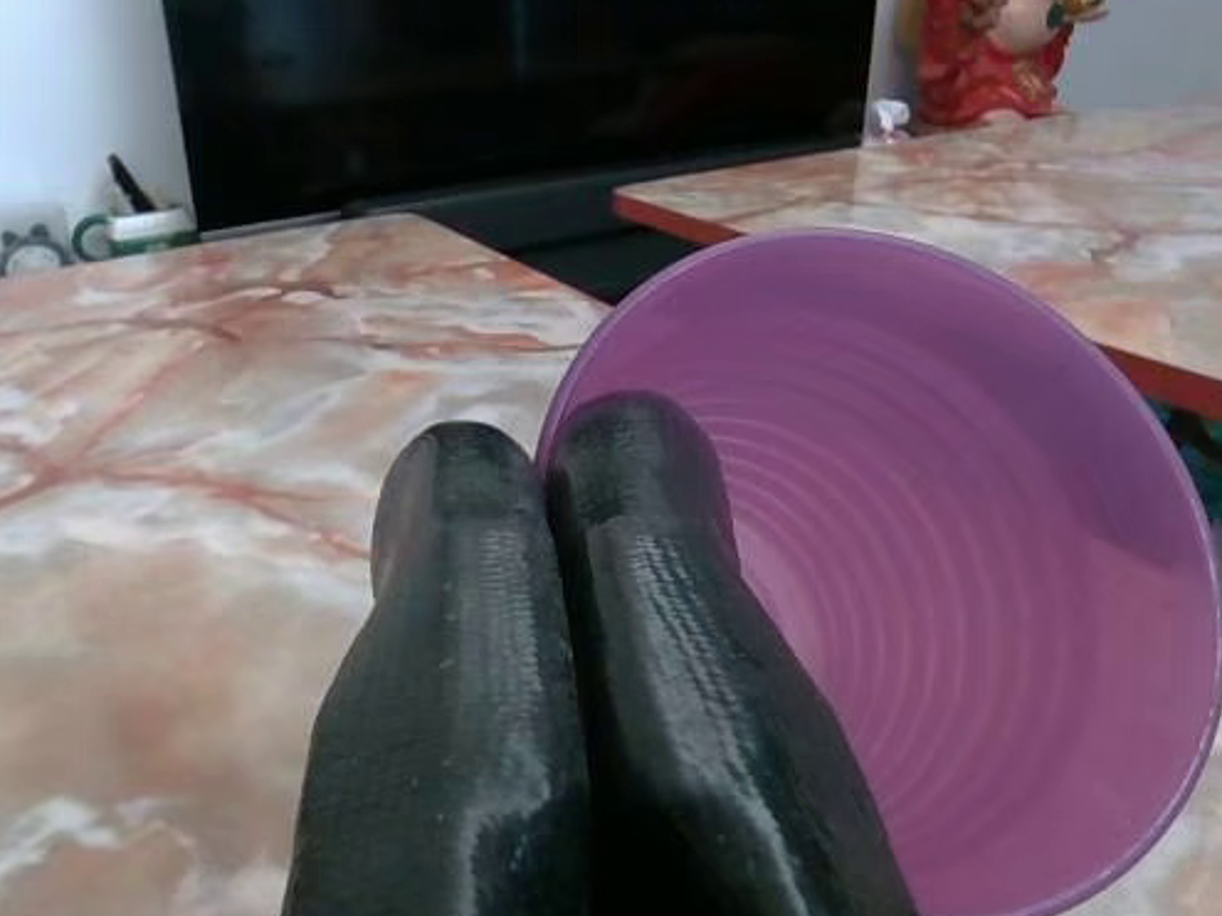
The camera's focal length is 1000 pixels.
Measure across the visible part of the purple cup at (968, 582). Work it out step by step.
Actual size ≈ 7.6 cm
Edges: (696, 255), (1168, 822)
Apparent size = √((1168 - 696)² + (822 - 255)²) = 738 px
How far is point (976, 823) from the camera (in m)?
0.115
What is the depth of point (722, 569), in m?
0.073
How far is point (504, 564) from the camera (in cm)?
7.4
